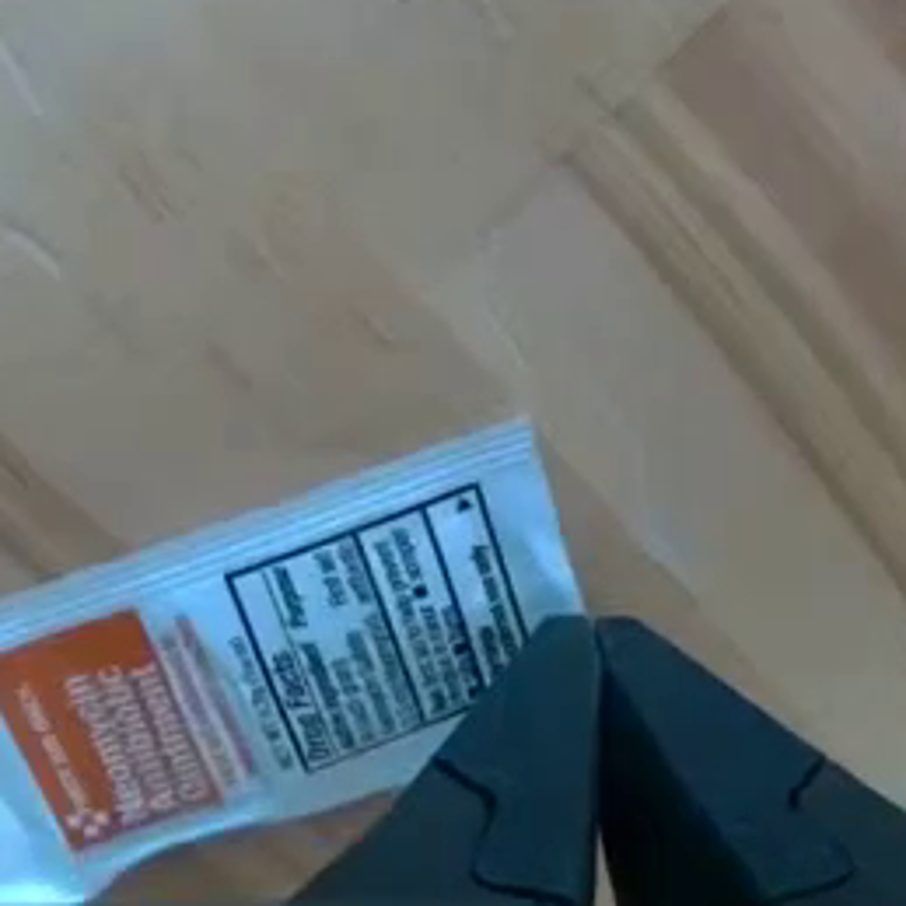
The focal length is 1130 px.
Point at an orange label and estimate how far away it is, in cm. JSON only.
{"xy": [99, 729], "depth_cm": 10.3}
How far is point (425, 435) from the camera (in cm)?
9.8
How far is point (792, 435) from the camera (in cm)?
10.0
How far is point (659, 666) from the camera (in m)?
0.092
